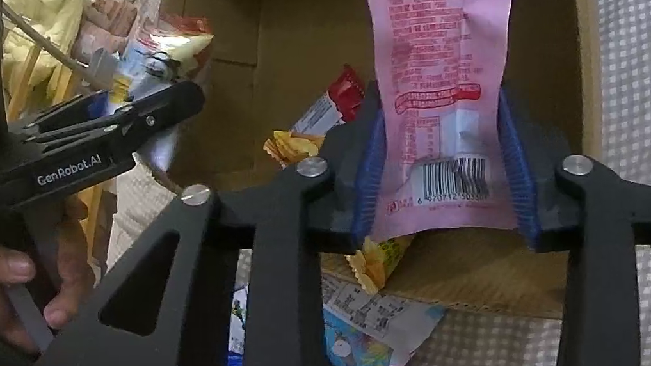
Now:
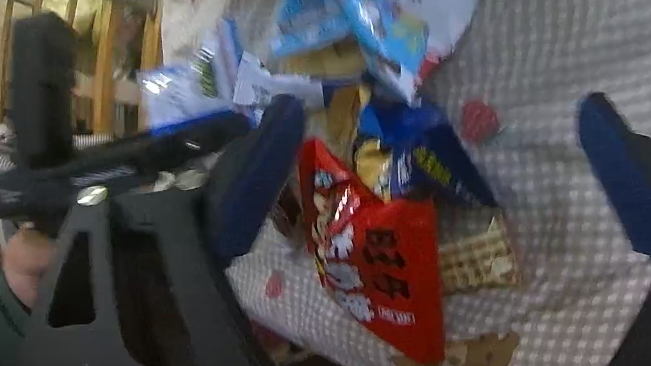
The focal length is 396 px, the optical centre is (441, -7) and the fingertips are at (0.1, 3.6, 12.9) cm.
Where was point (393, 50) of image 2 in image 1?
out of view
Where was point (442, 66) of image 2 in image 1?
out of view
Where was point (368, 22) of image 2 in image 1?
[339, 356]
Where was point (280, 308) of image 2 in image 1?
out of view
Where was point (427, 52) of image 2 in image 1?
out of view
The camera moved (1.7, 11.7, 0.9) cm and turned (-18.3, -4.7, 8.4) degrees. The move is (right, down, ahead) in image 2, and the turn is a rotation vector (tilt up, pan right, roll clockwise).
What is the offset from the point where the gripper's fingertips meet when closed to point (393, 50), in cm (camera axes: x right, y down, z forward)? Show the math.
Same point in image 1: out of view, so can't triangulate
Depth ≈ 16.6 cm
Right of the camera = (x - centre x) × depth / focal length = (393 - 441) × 16.6 / 396 = -2.0 cm
Down from the camera = (y - centre y) × depth / focal length = (50 - (-7)) × 16.6 / 396 = 2.4 cm
From the fingertips = (right, down, depth) - fingertips = (-2.0, 2.4, 16.6) - (0.1, 3.6, 12.9) = (-2.1, -1.2, 3.7) cm
If I closed now, would that point be between the fingertips? no
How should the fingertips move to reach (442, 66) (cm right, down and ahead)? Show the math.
Same point in image 1: out of view, so can't triangulate
Depth ≈ 20.9 cm
Right of the camera ≈ 0.1 cm
Down from the camera ≈ 4.0 cm
From the fingertips = (right, down, depth) - fingertips = (0.1, 4.0, 20.9) - (0.1, 3.6, 12.9) = (0.0, 0.4, 8.0) cm
If I closed now, would that point be between the fingertips? no
